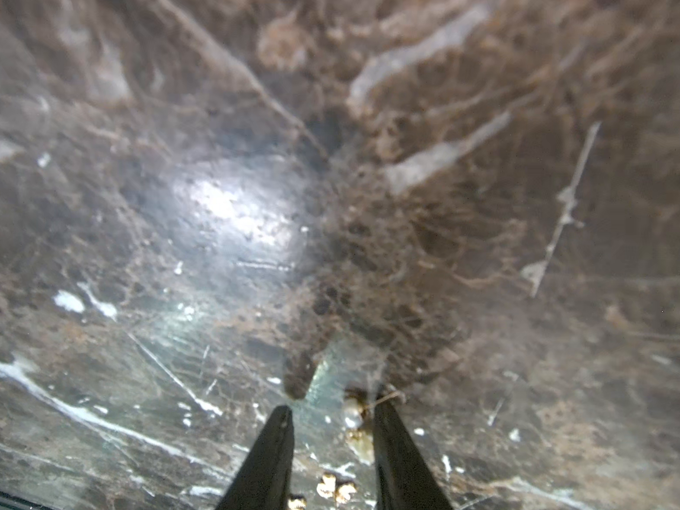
[request] Need depth of the point at x=80, y=184 from the camera. (in inches) Round it.
[reply] The distance between the lens and the point at x=80, y=184 is 3 in.
[request] distance from camera to the point at x=396, y=371, in inches? Round it.
[reply] In this image, the depth of the point at x=396, y=371 is roughly 3 in.
[request] What's the camera's distance to the point at x=229, y=234, in inches? Round it.
[reply] From where the picture was taken, the point at x=229, y=234 is about 3 in away.
[request] Quick check: how far is the point at x=216, y=319 from the point at x=396, y=371, in inches? Round it.
[reply] Straight-line distance, the point at x=216, y=319 to the point at x=396, y=371: 2 in.
[request] Distance, the point at x=442, y=408 to the point at x=229, y=234, in inches? Round it.
[reply] A straight line from the point at x=442, y=408 to the point at x=229, y=234 would be 3 in long.
[request] How far away from the viewer does the point at x=450, y=288 sit, in inches? Round it.
[reply] From the viewpoint of this photo, the point at x=450, y=288 is 3 in away.
[request] Check: the point at x=248, y=354 nearer than 2 in to camera?
[reply] No.
